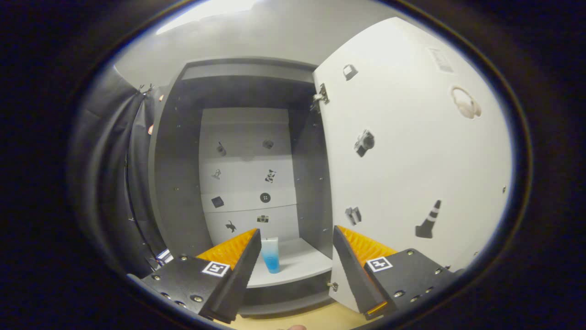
Prompt: Is the bottle @ (270, 255) nearer the camera than the surface at (400, 95) is? (yes/no)
Response: No

Prompt: closest to cam between the surface at (313, 210) and the cabinet @ (178, 183)?
Response: The cabinet @ (178, 183), by the look of it.

Prompt: Guess how far the surface at (242, 146) is from the lens. (Unit: centimeters) Round it.
Response: Around 51 cm.

Prompt: Range to the surface at (248, 221)? (Unit: centimeters) Round it.
Response: 49 cm from the camera.

Prompt: Which is nearer in depth, the surface at (249, 222) or the surface at (350, 64)?
Response: I'd say the surface at (350, 64).

